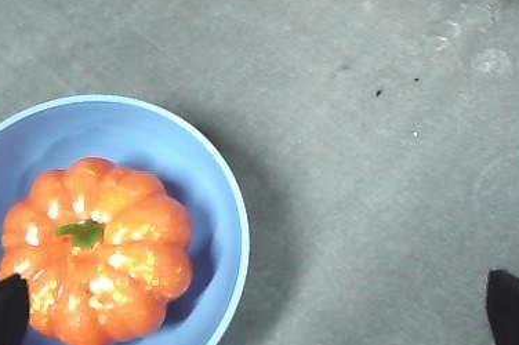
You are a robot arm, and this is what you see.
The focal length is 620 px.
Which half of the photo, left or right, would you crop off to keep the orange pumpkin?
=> right
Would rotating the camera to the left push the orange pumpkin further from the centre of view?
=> no
